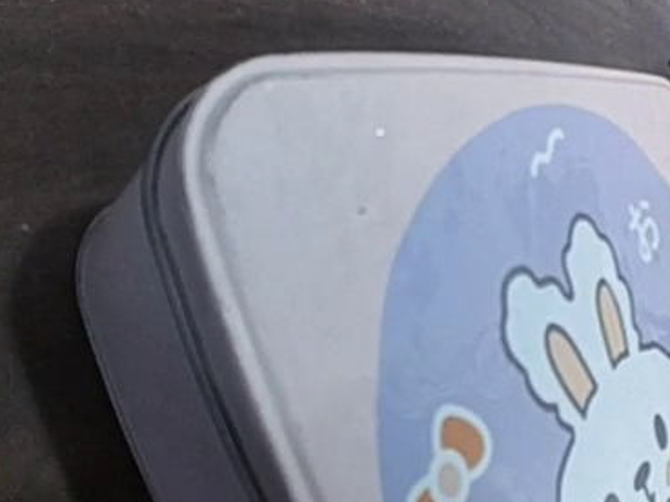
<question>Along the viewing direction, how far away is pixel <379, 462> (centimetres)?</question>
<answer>8.1</answer>
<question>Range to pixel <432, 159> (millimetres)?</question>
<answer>102</answer>
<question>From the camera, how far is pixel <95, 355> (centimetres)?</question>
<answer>11.4</answer>
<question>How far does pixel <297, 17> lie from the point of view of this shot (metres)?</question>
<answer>0.180</answer>
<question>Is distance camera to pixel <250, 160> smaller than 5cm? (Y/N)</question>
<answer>N.</answer>
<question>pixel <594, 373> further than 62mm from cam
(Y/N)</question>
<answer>Y.</answer>
